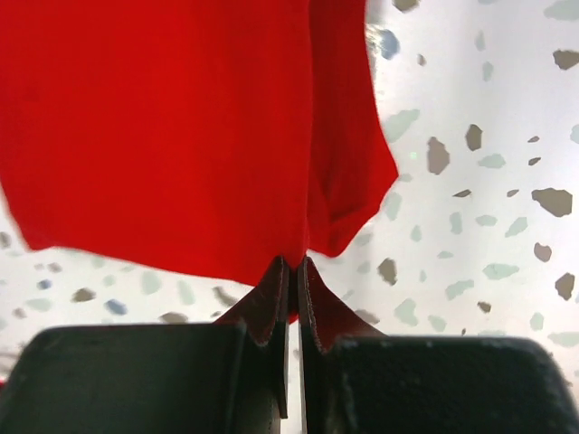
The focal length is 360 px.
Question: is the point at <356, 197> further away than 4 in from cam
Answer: Yes.

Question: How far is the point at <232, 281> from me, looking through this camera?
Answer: 0.244 m.

